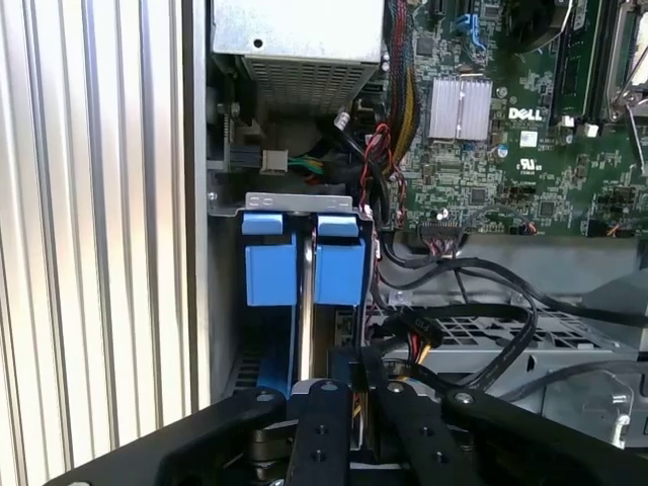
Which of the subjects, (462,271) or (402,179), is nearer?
(402,179)

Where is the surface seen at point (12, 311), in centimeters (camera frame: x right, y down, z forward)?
(-25.9, 5.3, 32.9)

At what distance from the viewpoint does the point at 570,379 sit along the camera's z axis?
0.231 meters

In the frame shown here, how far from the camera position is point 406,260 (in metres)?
0.314

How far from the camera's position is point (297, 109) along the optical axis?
0.263 m

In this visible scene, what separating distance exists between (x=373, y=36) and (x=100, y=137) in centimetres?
24.9

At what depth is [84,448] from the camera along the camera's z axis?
13.99 inches

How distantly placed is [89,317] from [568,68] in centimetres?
42.2

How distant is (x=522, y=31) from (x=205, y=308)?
25.8 centimetres

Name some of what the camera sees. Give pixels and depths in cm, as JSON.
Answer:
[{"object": "disk", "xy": [304, 304], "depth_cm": 18.1}]

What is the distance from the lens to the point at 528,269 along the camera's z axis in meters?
0.339

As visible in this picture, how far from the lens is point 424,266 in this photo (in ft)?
1.070

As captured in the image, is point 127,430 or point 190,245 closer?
point 190,245

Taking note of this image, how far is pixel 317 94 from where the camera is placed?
8.36 inches

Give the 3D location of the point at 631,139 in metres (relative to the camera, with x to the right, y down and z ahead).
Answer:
(0.239, -0.085, 0.309)

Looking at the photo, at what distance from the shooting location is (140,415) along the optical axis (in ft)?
1.163

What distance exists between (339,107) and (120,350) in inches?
10.67

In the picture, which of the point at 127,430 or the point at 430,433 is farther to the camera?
the point at 127,430
